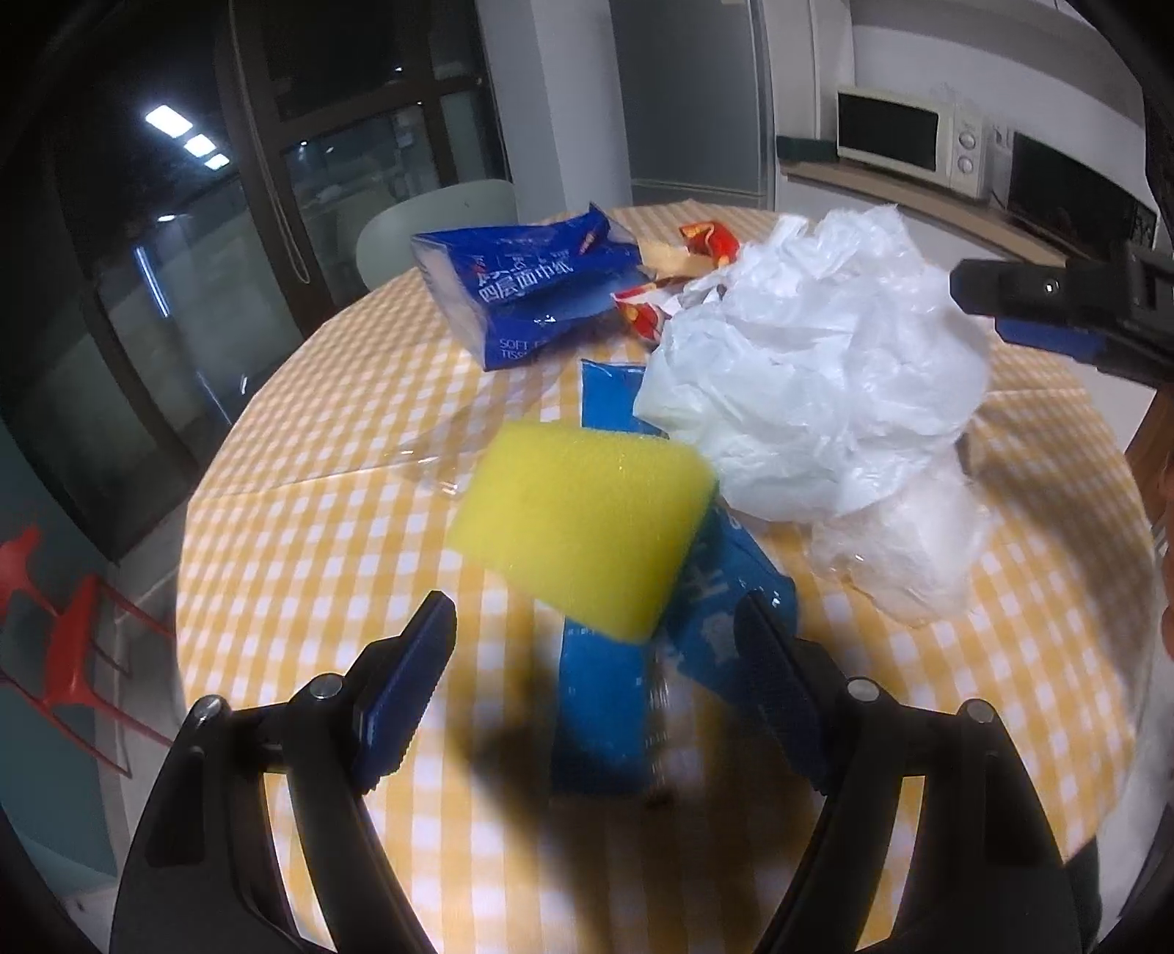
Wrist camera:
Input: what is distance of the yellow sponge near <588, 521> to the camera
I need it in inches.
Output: Depth: 5.2 in.
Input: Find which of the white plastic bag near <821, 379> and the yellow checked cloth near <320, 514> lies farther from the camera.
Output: The yellow checked cloth is further away.
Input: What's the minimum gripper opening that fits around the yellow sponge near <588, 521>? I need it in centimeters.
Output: Probably around 5.7 cm.
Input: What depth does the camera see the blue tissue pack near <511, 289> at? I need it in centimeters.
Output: About 23.5 cm.
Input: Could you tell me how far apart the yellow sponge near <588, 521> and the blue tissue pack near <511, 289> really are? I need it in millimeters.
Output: Somewhere around 164 mm.
